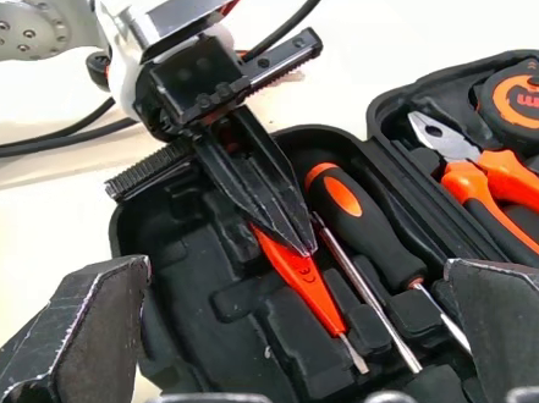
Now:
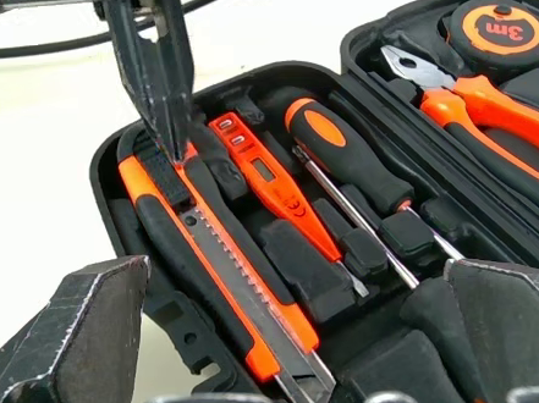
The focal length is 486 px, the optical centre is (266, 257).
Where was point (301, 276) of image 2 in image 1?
[301, 350]
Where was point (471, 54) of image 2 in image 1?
[499, 126]
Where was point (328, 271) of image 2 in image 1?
[329, 348]
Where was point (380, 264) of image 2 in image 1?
[384, 344]
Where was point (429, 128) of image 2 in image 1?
[447, 204]
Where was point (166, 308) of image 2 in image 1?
[165, 373]
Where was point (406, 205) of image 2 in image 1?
[417, 283]
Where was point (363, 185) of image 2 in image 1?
[376, 257]
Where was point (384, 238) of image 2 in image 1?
[391, 317]
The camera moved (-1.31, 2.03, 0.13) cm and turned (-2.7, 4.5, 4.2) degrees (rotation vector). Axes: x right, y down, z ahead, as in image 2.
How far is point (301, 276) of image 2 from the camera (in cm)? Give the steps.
Same point in image 1: (301, 350)
Lens distortion: small
Corrected for the turn = (301, 350) rotated by (2.7, -4.5, -4.2) degrees = (268, 325)
Disparity in y = 325 - 276 = 49 px
Pixels from centre = 325 - 257 = 68 px
Depth = (focal length · move down - pixels from centre · move ahead) / disparity = (486 · 2.03 - 68 · 0.13) / 49 = (986.58 - 8.84) / 49 = 977.74 / 49 = 20.0 cm
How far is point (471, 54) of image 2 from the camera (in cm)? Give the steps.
Same point in image 1: (499, 126)
Lens distortion: small
Corrected for the turn = (499, 126) rotated by (2.7, -4.5, -4.2) degrees = (446, 91)
Disparity in y = 91 - 54 = 37 px
Pixels from centre = 91 - 257 = -166 px
Depth = (focal length · move down - pixels from centre · move ahead) / disparity = (486 · 2.03 - (-166) · 0.13) / 37 = (986.58 - (-21.58)) / 37 = 1008.16 / 37 = 27.2 cm
